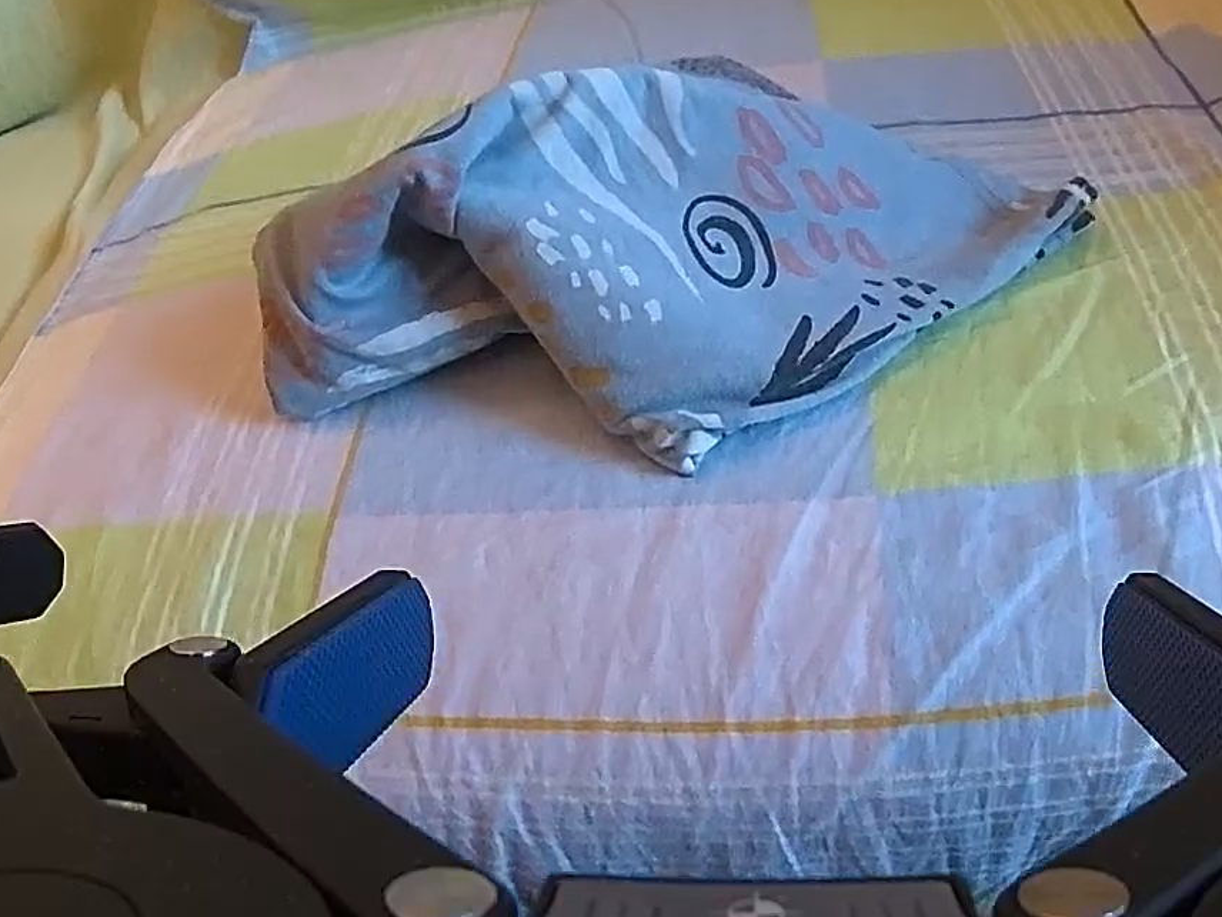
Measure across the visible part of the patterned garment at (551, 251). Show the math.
Actual span ≈ 21.8 cm
Opposite edges: (288, 211), (951, 314)
Apparent span = √((951 − 288)² + (314 − 211)²) = 671 px
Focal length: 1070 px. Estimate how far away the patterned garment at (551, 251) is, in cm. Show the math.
Distance from the camera = focal length × actual span ÷ apparent span = 1070 × 21.8 ÷ 671 = 34.8 cm
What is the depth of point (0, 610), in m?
0.152
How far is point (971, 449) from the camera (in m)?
0.308
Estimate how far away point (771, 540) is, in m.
0.295
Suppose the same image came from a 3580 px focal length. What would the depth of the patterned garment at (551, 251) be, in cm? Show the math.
Distance from the camera = focal length × actual span ÷ apparent span = 3580 × 21.8 ÷ 671 = 116.3 cm
